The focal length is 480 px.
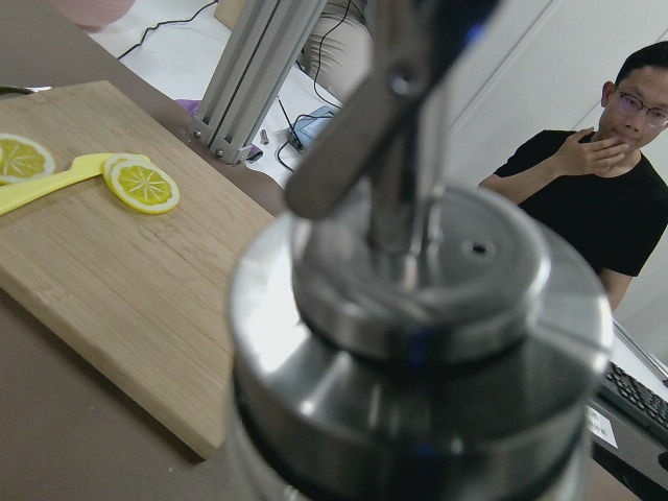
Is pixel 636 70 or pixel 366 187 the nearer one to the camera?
pixel 366 187

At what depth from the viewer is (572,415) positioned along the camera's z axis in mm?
103

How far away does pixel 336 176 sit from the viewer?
4.01 inches

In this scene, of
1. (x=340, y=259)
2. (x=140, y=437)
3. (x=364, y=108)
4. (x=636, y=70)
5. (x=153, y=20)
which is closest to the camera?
(x=364, y=108)

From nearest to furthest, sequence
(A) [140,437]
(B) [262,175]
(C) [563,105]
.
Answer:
(A) [140,437], (B) [262,175], (C) [563,105]

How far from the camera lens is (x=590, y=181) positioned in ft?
4.32

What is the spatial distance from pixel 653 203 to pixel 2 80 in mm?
1427

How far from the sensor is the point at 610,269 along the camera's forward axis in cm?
135.5

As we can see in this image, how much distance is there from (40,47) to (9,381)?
0.40 meters

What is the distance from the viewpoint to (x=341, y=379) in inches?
4.22

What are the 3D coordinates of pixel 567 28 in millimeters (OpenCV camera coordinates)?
(952, -905, 1976)

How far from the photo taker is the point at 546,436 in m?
0.10

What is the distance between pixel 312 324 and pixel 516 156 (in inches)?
59.61

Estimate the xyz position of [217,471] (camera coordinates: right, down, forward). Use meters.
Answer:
(-0.074, 0.140, 0.303)

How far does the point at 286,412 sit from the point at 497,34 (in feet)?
7.60

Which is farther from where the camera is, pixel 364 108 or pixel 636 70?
pixel 636 70

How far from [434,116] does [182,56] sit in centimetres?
95.4

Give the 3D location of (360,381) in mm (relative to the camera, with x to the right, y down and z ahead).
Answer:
(6, 29, 107)

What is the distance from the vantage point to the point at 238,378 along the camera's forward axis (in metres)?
0.12

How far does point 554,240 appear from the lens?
131 millimetres

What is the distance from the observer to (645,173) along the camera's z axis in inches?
51.17

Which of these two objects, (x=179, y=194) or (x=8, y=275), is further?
(x=179, y=194)

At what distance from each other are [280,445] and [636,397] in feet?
3.06
